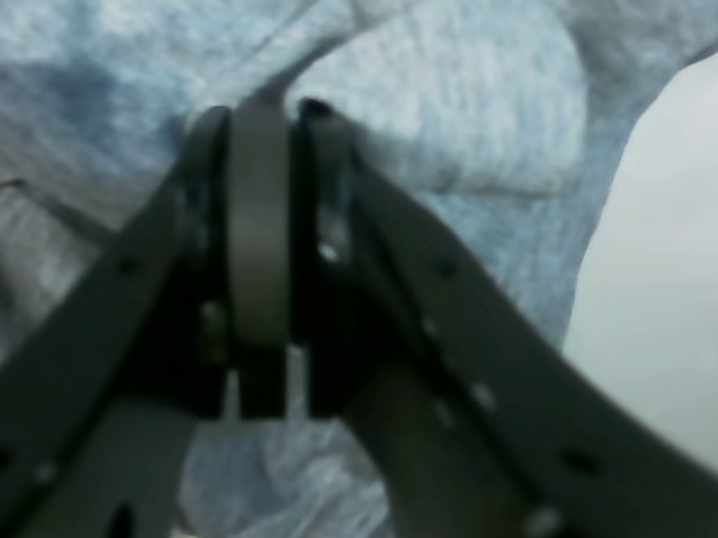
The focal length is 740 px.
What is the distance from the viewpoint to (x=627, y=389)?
0.21 metres

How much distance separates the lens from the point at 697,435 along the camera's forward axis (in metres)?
0.23

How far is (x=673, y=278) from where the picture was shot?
0.20 meters

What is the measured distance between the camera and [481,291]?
3.15 inches

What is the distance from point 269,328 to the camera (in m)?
0.09

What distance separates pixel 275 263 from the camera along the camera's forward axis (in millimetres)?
92

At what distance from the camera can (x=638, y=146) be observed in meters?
0.18

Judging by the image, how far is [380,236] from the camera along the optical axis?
0.286 ft

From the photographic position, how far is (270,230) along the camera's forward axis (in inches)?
3.59
